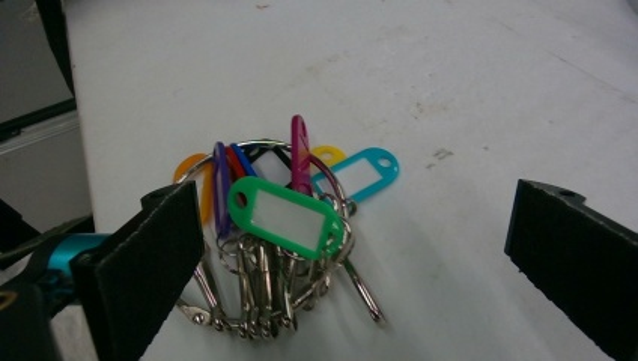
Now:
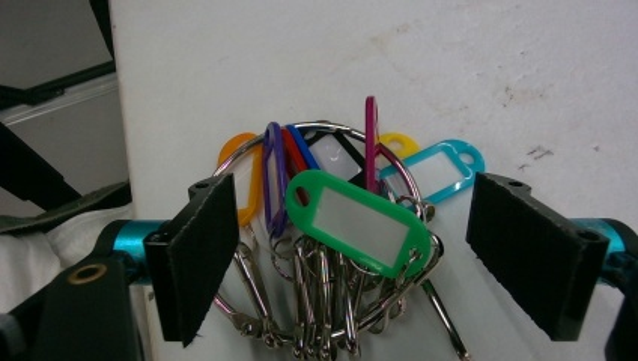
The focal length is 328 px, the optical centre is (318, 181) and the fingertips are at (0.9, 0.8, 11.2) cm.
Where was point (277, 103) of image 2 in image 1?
[226, 126]
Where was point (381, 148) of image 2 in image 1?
[311, 157]
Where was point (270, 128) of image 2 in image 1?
[216, 147]
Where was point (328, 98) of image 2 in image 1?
[270, 120]
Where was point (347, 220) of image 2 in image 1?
[278, 215]
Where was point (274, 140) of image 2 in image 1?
[220, 157]
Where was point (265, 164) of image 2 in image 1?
[214, 179]
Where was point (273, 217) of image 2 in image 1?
[220, 222]
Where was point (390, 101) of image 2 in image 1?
[323, 119]
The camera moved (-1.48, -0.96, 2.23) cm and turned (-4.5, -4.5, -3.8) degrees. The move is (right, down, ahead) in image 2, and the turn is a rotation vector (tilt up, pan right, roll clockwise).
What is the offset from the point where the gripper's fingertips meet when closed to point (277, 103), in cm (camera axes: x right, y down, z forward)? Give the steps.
Match in image 1: (226, 126)
Lens distortion: small
Without the rotation = (226, 126) rotated by (4.5, 4.5, 3.8) degrees = (257, 95)
Parallax in x = 257 - 277 = -20 px
Pixels from centre = 257 - 318 = -61 px
Depth = (focal length * move right - pixels from centre * move ahead) / parallax = (328 * (-1.48) - (-61) * 2.23) / (-20) = (-485.44 - (-136.03)) / (-20) = -349.41 / (-20) = 17.5 cm
Right of the camera = (x - centre x) * depth / focal length = (277 - 318) * 17.5 / 328 = -2.2 cm
Down from the camera = (y - centre y) * depth / focal length = (103 - 181) * 17.5 / 328 = -4.2 cm
From the fingertips = (right, down, depth) - fingertips = (-2.2, -4.2, 17.5) - (0.9, 0.8, 11.2) = (-3.1, -5.0, 6.3) cm
If I closed now, would that point be between the fingertips? no
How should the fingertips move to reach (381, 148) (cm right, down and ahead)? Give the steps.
Match in image 1: (311, 157)
Lens distortion: small
Without the rotation = (311, 157) rotated by (4.5, 4.5, 3.8) degrees = (339, 131)
Parallax in x = 339 - 381 = -42 px
Pixels from centre = 339 - 318 = 21 px
Depth = (focal length * move right - pixels from centre * move ahead) / parallax = (328 * (-1.48) - 21 * 2.23) / (-42) = (-485.44 - 46.83) / (-42) = -532.27 / (-42) = 12.7 cm
Right of the camera = (x - centre x) * depth / focal length = (381 - 318) * 12.7 / 328 = 2.4 cm
Down from the camera = (y - centre y) * depth / focal length = (148 - 181) * 12.7 / 328 = -1.3 cm
From the fingertips = (right, down, depth) - fingertips = (2.4, -1.3, 12.7) - (0.9, 0.8, 11.2) = (1.5, -2.1, 1.5) cm
If I closed now, would that point be between the fingertips? no
